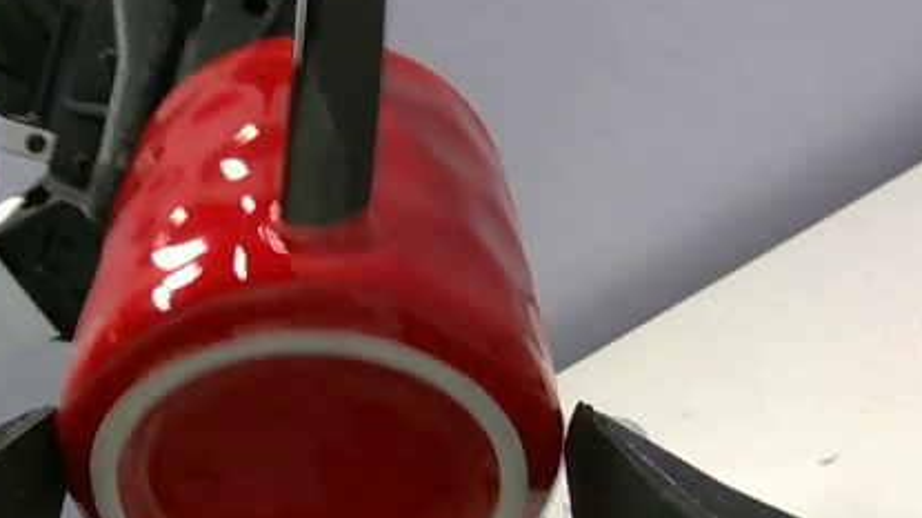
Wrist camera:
the red mug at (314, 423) lateral displacement from the gripper axis (cm) = right by 0.1
